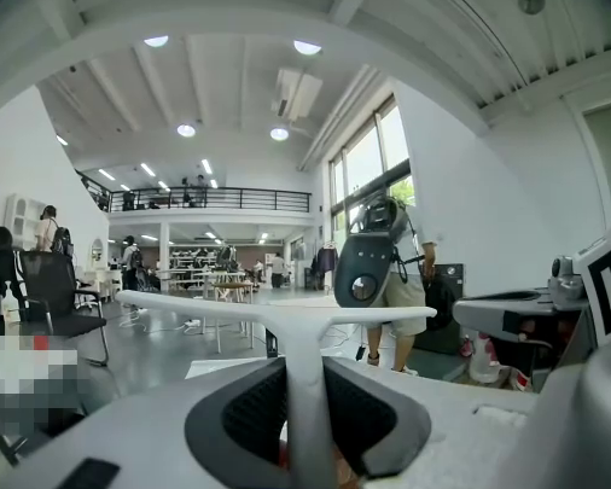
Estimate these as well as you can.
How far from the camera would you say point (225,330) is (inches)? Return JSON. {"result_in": 82.9}
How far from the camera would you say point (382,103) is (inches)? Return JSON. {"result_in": 136.9}
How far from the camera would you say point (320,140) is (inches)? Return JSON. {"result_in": 207.4}
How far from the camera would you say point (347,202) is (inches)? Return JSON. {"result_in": 193.8}
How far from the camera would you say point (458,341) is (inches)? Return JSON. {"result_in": 48.6}
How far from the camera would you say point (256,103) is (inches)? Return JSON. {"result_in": 186.1}
